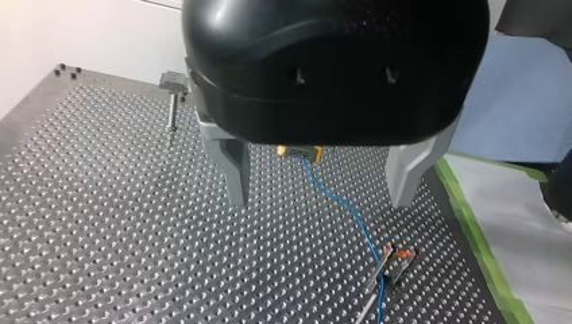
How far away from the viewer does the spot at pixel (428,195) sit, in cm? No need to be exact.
81 centimeters
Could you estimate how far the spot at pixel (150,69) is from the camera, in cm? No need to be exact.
119 centimeters
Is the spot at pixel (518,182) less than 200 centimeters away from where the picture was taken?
Yes
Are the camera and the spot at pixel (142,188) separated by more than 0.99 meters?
No
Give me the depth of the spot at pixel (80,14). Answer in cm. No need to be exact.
108 centimeters
